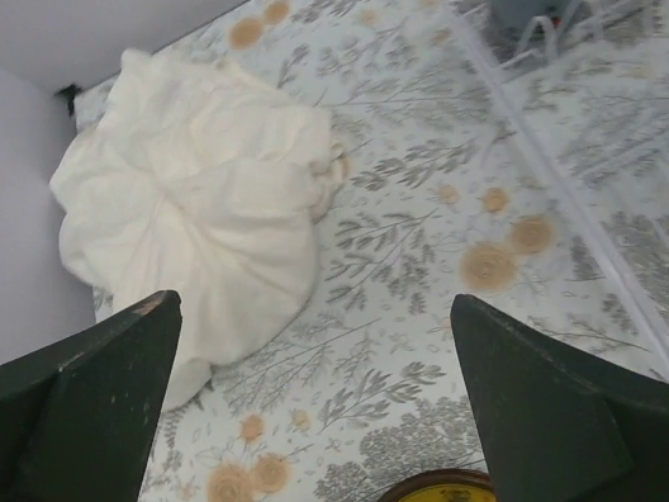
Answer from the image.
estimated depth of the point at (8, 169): 508 mm
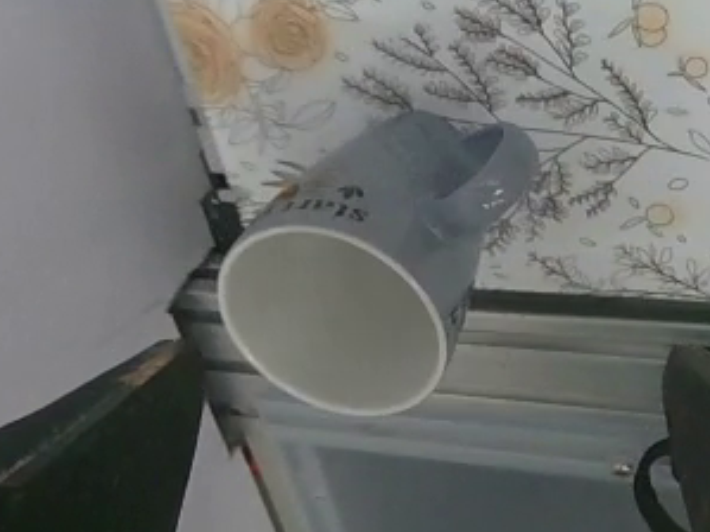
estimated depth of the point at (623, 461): 381 mm
